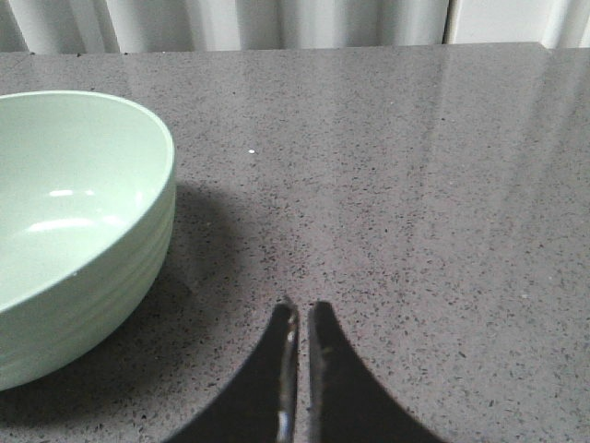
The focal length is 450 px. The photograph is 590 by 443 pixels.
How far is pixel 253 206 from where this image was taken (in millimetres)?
356

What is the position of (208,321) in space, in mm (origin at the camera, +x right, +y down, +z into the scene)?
(-54, 66, 272)

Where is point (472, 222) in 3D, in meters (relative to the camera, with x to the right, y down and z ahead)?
(0.127, 0.008, 0.330)

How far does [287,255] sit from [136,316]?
0.103 meters

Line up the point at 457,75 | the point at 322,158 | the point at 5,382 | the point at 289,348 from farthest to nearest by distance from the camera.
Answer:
the point at 457,75
the point at 322,158
the point at 5,382
the point at 289,348

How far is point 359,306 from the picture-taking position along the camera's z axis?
27.6 centimetres

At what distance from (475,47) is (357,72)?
169mm

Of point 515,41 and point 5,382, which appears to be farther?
point 515,41

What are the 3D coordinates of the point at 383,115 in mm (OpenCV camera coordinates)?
(85, -97, 458)

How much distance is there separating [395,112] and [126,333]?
330 mm

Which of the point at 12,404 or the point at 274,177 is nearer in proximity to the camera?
the point at 12,404

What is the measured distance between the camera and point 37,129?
311 mm

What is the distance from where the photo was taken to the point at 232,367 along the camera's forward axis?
9.77 inches

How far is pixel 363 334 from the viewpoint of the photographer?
0.261 meters

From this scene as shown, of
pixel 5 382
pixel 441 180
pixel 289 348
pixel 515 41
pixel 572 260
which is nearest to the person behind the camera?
pixel 289 348

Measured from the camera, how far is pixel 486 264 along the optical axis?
0.980 ft

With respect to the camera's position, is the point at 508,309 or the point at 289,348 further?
the point at 508,309

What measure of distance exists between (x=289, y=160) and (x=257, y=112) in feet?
0.322

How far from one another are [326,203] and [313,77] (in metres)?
0.240

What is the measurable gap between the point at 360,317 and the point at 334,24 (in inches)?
17.96

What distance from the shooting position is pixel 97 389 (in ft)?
0.791

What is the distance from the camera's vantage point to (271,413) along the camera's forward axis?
70mm

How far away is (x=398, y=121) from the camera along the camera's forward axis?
0.448m
